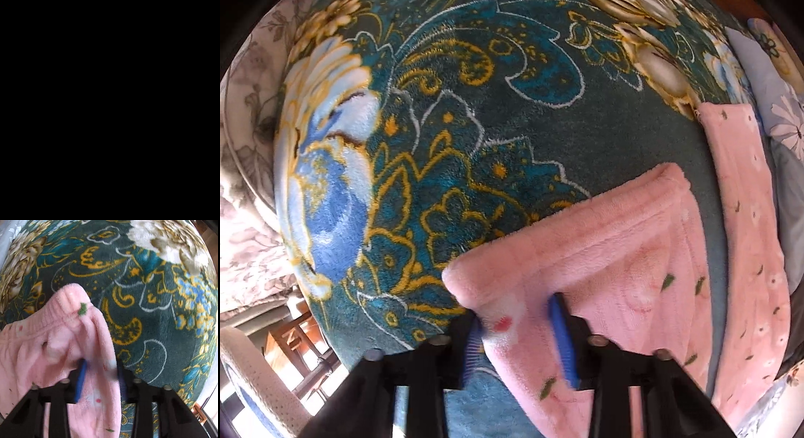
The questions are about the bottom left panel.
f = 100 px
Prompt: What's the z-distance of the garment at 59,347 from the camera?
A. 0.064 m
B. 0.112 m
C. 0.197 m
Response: B

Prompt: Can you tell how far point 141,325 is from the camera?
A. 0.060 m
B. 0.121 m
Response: B

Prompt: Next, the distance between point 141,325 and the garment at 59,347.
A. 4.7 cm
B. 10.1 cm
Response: B

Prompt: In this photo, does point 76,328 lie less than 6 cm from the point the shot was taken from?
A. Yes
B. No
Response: B

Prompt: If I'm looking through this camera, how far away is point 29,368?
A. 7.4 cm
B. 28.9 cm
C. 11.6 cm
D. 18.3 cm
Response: C

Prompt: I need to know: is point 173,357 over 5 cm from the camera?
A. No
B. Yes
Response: B

